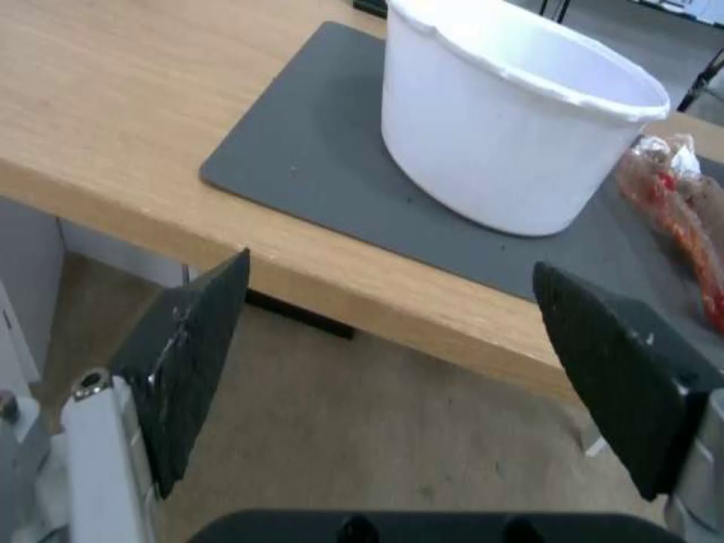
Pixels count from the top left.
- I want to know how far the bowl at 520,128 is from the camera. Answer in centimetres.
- Its depth is about 22.3 cm.
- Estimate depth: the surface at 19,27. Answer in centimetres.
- Around 31.1 cm.
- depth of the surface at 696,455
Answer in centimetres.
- 6.9 cm.
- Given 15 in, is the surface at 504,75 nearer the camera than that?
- Yes.
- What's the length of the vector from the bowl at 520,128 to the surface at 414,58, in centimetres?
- Just about 7.6 cm.
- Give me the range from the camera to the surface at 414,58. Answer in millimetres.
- It's 241 mm away.
